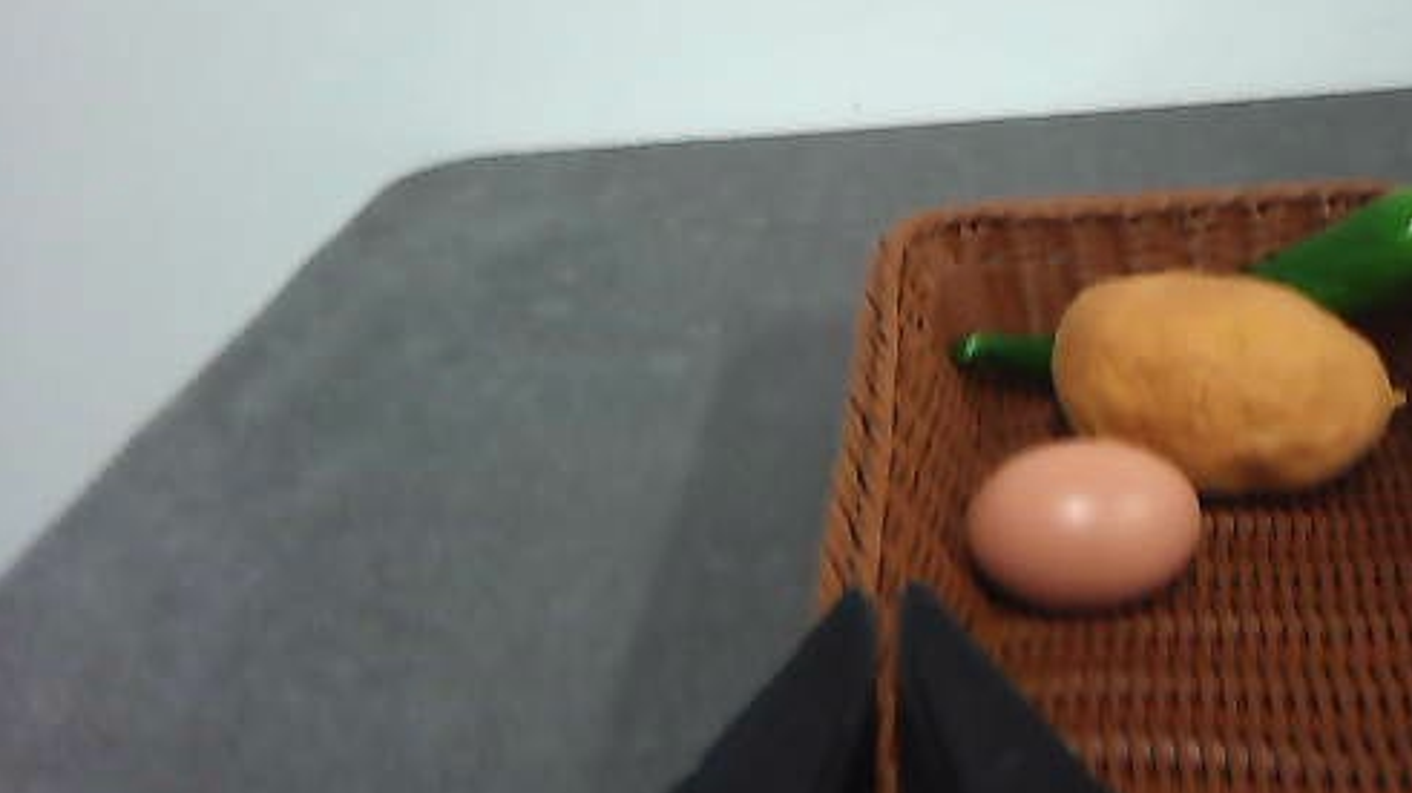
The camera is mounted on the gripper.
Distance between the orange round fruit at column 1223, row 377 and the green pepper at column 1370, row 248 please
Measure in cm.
Approx. 8.4 centimeters

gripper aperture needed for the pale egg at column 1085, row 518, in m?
Approx. 0.059 meters

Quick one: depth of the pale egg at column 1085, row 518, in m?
Approx. 0.321 meters

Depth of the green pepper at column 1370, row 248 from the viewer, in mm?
Approx. 396 millimeters

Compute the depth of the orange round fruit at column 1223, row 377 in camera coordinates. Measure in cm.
Approx. 34.7 centimeters

